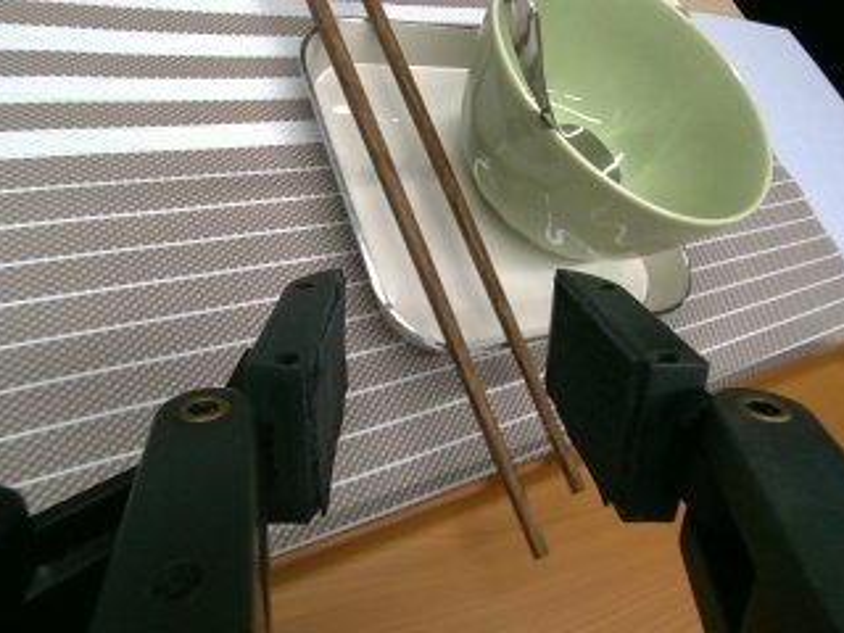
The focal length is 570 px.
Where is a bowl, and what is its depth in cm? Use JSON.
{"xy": [647, 85], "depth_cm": 25.0}
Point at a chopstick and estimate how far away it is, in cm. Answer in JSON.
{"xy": [470, 373], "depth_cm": 17.9}
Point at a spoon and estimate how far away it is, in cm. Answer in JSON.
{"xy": [526, 51], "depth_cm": 18.1}
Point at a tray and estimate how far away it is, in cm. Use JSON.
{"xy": [655, 275], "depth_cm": 25.4}
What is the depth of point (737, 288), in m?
0.280
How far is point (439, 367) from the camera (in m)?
0.201
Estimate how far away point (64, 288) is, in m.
0.163
